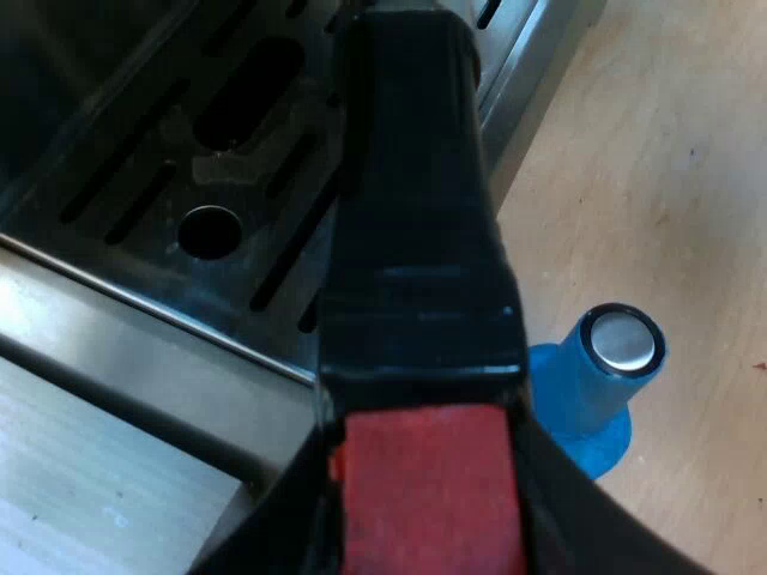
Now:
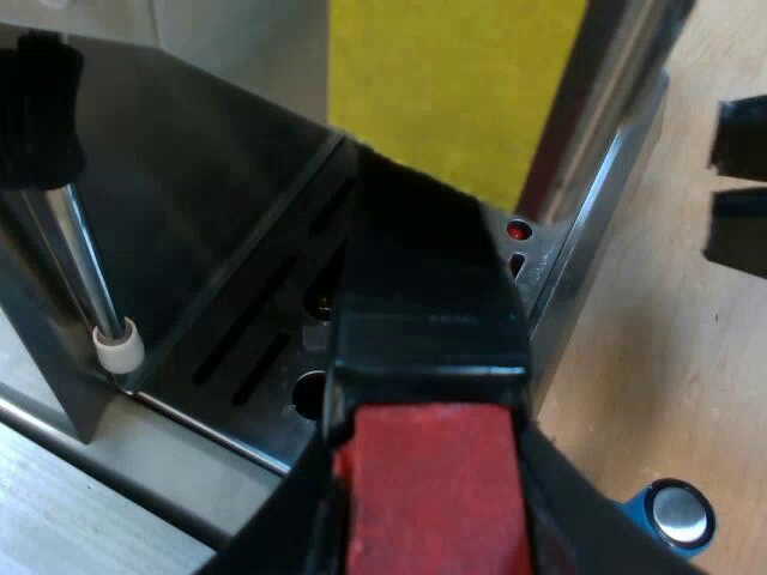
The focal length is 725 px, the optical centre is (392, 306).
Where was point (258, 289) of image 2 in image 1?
[141, 116]
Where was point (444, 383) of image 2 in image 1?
moved
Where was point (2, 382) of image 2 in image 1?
out of view
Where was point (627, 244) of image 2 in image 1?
[593, 77]
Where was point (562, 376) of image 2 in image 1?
[514, 221]
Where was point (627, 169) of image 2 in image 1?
out of view
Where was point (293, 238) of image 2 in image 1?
[184, 60]
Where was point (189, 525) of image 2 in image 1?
[55, 376]
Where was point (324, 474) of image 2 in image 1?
on the gripper
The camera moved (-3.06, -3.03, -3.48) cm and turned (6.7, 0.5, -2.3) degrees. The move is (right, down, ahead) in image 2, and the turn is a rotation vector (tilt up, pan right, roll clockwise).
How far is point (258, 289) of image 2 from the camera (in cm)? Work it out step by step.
In image 1: (141, 116)
Lens distortion: small
Corrected for the turn = (141, 116) rotated by (-6.7, -0.5, 2.3) degrees = (146, 194)
Shift in x = 146 - 258 = -112 px
Pixels from centre = 146 - 392 = -246 px
Depth = (focal length * move right - pixels from centre * move ahead) / shift = (725 * (-3.06) - (-246) * (-3.48)) / (-112) = (-2218.5 - 856.08) / (-112) = -3074.58 / (-112) = 27.5 cm
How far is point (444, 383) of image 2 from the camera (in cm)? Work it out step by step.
In image 1: it moved, so can't triangulate
Depth ≈ 8.9 cm
